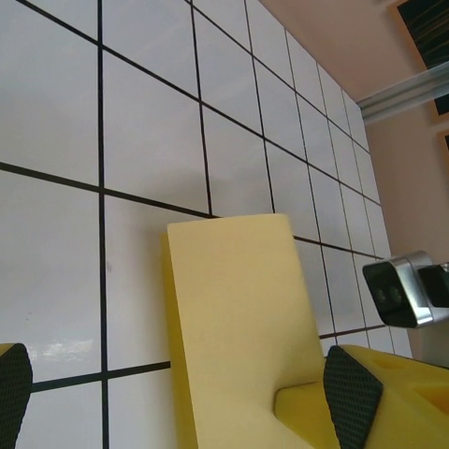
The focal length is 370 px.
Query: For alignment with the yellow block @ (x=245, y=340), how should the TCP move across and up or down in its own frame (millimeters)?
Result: Right 41 millimeters and down 83 millimeters.
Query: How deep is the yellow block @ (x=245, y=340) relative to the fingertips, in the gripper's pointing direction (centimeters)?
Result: 9.4 centimeters.
